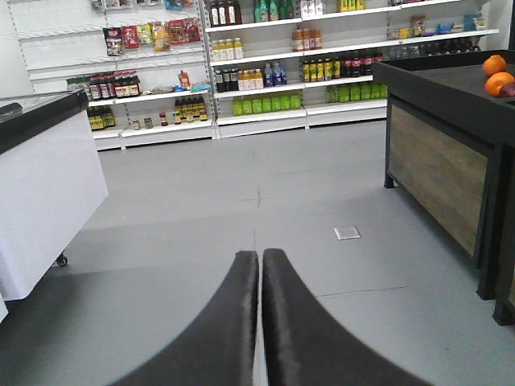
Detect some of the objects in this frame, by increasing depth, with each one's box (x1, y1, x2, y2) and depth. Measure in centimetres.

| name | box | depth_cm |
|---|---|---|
| orange fruit | [485, 72, 515, 97] | 138.8 |
| black produce stand | [373, 50, 515, 324] | 154.8 |
| orange fruit | [483, 55, 508, 76] | 177.6 |
| white store shelf | [89, 89, 209, 107] | 379.7 |
| white store shelf | [214, 82, 304, 99] | 381.4 |
| snack bag | [103, 27, 124, 56] | 384.1 |
| snack bag | [151, 22, 170, 52] | 384.8 |
| snack bag | [122, 26, 140, 49] | 385.0 |
| snack bag | [137, 24, 153, 45] | 385.1 |
| white store shelf | [216, 109, 307, 125] | 386.5 |
| green bottle | [350, 84, 360, 101] | 393.1 |
| green bottle | [339, 84, 350, 103] | 393.7 |
| green bottle | [233, 97, 243, 116] | 395.1 |
| green bottle | [262, 95, 272, 113] | 396.2 |
| green bottle | [252, 98, 263, 114] | 396.2 |
| green bottle | [271, 94, 282, 111] | 396.9 |

